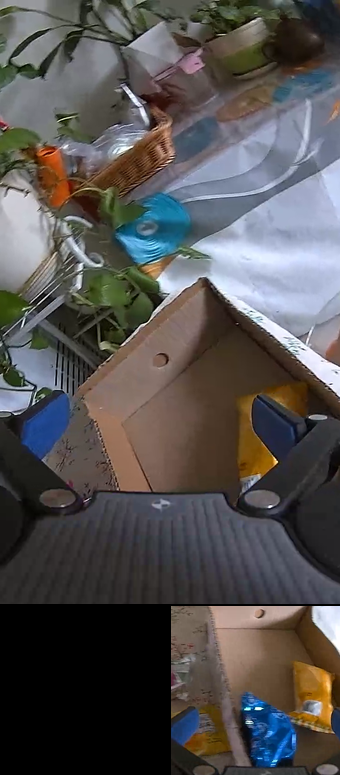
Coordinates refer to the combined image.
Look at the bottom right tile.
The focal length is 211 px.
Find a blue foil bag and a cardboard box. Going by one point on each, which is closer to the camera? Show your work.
Blue foil bag: pixel (268, 729), depth ≈ 19.3 cm
Cardboard box: pixel (268, 628), depth ≈ 38.9 cm
Comparison: 19.3 < 38.9
Answer: blue foil bag
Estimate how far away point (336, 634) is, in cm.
63.4
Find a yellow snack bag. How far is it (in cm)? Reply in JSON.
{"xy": [313, 693], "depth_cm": 26.9}
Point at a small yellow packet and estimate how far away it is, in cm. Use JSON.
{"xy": [209, 735], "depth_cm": 22.6}
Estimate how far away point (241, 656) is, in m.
0.329
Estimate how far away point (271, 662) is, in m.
0.343
